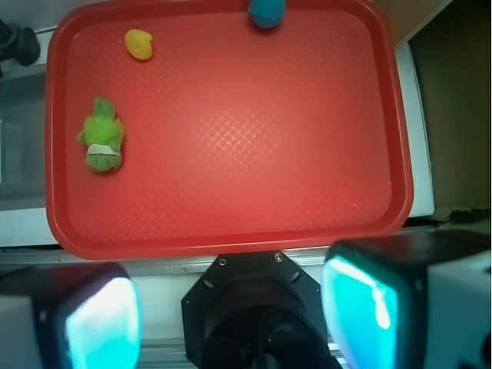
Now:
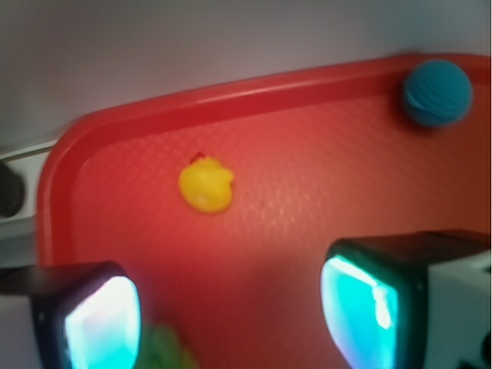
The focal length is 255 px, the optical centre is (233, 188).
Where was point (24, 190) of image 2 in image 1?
[40, 47]
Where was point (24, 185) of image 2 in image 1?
[40, 47]
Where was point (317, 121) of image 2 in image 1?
[204, 21]
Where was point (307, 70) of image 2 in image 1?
out of view
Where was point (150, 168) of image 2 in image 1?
[112, 38]
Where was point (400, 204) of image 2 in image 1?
[241, 67]
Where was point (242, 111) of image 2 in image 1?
[165, 12]
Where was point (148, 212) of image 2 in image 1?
[108, 60]
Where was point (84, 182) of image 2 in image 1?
[76, 44]
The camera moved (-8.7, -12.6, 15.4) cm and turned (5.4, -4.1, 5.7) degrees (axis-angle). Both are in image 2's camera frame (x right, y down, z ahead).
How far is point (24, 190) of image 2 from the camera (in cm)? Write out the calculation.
Match in image 1: (40, 47)
Lens distortion: too large to triangulate
Depth ≈ 17.9 cm
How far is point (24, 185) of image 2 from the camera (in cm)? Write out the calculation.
Match in image 1: (40, 47)
Lens distortion: too large to triangulate
Depth ≈ 18.0 cm
